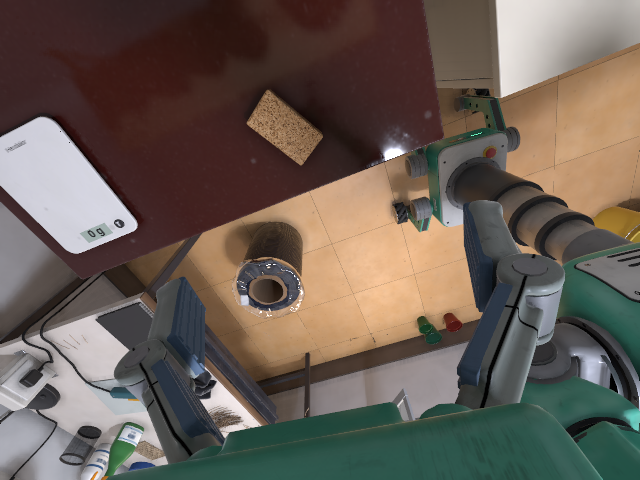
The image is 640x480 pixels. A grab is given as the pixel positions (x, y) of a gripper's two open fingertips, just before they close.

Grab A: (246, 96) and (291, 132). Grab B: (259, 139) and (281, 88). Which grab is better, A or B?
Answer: B

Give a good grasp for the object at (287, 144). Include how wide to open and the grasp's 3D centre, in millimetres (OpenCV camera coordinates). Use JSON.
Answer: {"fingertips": [[272, 148], [301, 105]], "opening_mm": 85, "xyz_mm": [-56, -189, 455]}

